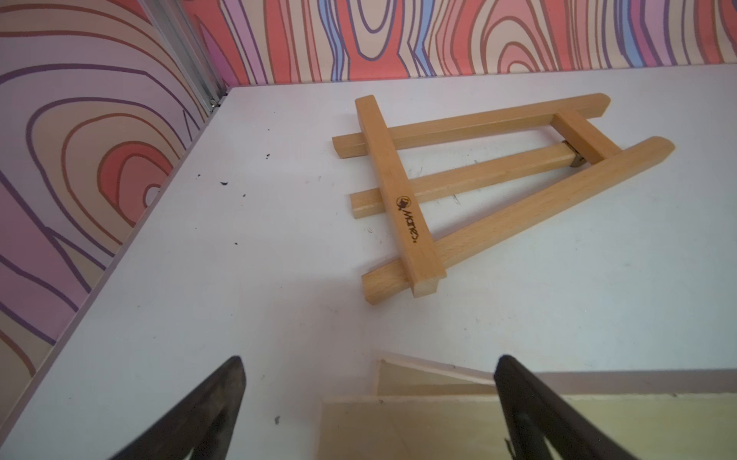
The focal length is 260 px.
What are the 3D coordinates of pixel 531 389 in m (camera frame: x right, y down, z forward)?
(0.048, 0.045, 0.076)

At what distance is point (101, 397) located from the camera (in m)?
0.175

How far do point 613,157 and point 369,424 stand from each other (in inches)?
10.42

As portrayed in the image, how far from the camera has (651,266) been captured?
0.633ft

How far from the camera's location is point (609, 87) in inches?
12.59

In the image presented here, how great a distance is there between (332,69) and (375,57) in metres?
0.068

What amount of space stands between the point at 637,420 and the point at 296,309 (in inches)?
8.23

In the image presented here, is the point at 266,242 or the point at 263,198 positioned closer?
the point at 266,242

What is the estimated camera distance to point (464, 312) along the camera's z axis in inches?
7.32

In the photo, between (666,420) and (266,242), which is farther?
(266,242)

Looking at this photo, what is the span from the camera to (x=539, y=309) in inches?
7.18

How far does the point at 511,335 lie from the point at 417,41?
37.4cm

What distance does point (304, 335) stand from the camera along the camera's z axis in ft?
0.610

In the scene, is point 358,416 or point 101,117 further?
point 101,117

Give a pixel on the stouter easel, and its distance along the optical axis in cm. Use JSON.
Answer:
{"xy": [398, 190], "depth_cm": 19.1}

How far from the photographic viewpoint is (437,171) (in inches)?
10.36

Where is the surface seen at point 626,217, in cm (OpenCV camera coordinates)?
(21.7, -0.7, 21.7)

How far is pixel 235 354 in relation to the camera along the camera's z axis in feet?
0.599
